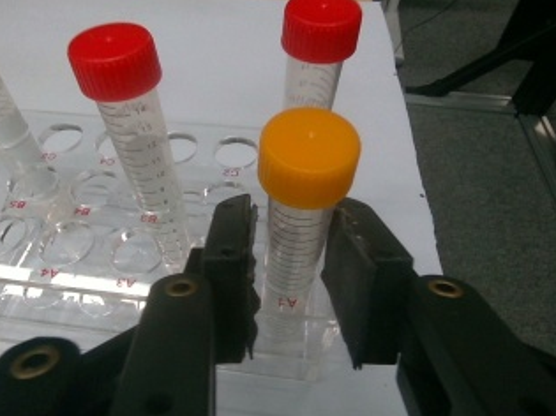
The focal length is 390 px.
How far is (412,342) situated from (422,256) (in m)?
0.142

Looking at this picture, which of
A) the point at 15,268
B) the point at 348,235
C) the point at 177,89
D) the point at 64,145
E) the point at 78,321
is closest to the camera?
the point at 348,235

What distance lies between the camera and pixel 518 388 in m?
0.050

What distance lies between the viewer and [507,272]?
921 millimetres

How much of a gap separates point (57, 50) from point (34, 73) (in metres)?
0.036

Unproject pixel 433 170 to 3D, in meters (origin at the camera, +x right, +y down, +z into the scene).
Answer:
(0.436, -0.107, 1.112)

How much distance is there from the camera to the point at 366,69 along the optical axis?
31.2 cm

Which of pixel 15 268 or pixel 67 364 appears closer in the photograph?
pixel 67 364

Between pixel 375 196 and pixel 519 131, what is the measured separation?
123.6cm

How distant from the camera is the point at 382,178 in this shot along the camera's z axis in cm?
24.0

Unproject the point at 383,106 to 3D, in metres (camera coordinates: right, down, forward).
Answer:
(0.076, -0.074, 0.284)

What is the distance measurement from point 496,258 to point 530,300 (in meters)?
0.112

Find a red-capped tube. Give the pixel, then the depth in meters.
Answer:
(315, 50), 0.102 meters

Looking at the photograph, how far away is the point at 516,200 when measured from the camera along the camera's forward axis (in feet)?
3.474

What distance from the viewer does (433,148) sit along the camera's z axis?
1.165 m

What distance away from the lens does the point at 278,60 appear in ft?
1.036

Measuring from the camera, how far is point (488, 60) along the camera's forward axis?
3.883 feet

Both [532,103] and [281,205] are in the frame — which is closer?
[281,205]

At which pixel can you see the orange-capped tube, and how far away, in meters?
[300, 226], 0.076 meters
